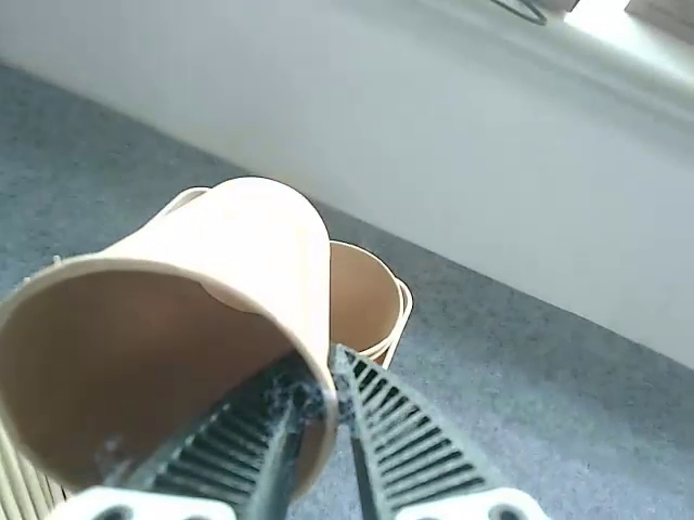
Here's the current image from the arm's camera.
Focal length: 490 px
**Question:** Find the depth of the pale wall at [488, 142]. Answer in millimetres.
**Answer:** 433 mm

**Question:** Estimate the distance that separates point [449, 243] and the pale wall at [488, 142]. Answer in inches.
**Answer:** 4.9 in

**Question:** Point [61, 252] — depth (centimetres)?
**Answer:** 41.1 cm

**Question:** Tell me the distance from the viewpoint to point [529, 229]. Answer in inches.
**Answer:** 18.8 in

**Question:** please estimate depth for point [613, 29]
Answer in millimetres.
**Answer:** 335 mm

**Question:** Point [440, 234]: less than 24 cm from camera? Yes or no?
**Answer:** No

